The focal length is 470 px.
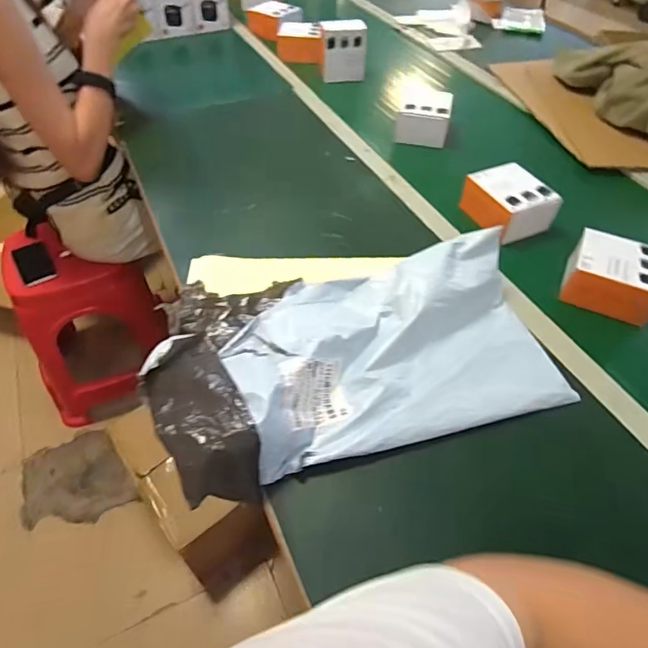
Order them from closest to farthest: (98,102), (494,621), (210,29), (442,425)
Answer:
(494,621)
(442,425)
(98,102)
(210,29)

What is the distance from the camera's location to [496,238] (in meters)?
0.607

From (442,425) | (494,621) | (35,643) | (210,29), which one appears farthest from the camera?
(210,29)

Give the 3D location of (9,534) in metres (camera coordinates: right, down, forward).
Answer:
(-0.721, 0.483, 1.073)

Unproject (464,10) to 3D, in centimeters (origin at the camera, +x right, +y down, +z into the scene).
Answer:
(37.9, -84.7, 126.4)

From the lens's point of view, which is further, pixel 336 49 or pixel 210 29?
pixel 210 29

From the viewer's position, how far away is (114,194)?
3.146ft

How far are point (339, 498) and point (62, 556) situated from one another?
80.7 centimetres

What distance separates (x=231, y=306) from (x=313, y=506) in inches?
11.09

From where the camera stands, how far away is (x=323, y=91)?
119.5 cm

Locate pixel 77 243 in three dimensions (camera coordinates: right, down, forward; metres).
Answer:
(-0.540, -0.175, 1.023)

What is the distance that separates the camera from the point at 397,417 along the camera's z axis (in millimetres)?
509

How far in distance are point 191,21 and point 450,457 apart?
1.241m

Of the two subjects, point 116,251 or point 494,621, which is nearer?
point 494,621

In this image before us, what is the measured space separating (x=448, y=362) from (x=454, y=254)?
0.139 metres

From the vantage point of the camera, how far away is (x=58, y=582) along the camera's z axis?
101.4 centimetres

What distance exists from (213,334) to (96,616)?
796mm

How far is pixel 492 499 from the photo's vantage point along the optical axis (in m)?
0.553

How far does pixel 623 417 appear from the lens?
0.530 meters

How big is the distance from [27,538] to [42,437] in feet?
0.887

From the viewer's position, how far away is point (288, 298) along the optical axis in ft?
1.955

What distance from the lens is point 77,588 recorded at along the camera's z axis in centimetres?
101.3

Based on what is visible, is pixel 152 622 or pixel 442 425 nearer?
pixel 442 425
